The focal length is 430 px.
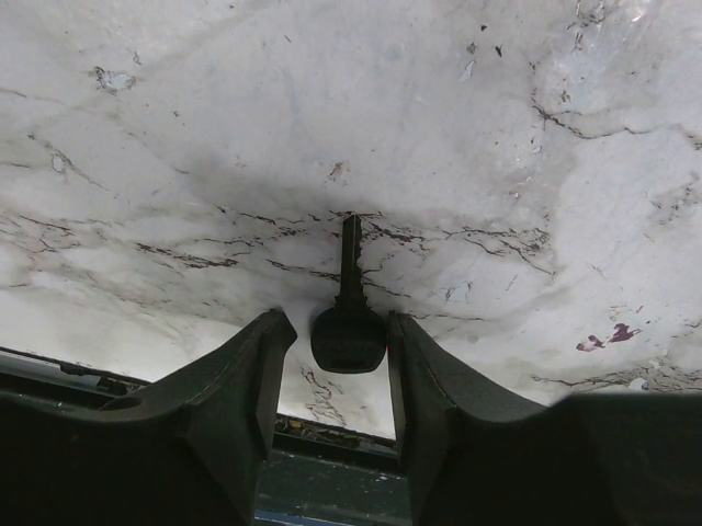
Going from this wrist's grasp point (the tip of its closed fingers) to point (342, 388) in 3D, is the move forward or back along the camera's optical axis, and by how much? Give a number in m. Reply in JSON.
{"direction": "forward", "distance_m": 0.025}

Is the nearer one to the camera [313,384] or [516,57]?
[516,57]

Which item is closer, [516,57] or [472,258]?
[516,57]

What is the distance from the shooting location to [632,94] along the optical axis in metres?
0.11

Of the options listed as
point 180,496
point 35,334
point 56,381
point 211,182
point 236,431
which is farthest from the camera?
point 56,381

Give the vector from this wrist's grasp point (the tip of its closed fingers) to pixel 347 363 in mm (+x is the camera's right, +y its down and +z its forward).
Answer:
(4, 15, 3)

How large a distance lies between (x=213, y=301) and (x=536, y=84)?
117 millimetres

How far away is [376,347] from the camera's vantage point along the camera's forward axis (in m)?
0.15

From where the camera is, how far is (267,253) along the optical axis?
0.14 meters

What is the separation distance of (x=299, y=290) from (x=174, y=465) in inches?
3.33

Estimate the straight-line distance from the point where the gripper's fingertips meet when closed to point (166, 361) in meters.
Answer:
0.07

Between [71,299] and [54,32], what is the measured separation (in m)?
0.09

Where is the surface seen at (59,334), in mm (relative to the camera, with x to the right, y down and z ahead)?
(-108, 24, 156)

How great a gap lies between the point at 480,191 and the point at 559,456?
0.311 ft

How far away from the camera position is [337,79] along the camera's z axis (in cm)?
10.4

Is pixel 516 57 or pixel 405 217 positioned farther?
pixel 405 217

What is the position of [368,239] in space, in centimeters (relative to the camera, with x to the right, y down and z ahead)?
(0.4, -0.9, 13.1)

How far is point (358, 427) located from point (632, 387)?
0.12 meters

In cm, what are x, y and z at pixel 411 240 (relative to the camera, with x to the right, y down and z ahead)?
(1.7, -0.9, 13.2)

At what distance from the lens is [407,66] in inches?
4.03

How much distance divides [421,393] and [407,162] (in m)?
0.06

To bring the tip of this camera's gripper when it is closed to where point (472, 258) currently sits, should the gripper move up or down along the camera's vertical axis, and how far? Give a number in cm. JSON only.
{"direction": "up", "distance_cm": 2.2}

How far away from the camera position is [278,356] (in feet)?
0.48

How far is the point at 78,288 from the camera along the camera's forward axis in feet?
0.47

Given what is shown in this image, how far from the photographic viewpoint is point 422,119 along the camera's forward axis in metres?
0.11

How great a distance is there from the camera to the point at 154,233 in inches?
5.13

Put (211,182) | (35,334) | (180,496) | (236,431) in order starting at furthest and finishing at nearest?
(35,334)
(211,182)
(236,431)
(180,496)
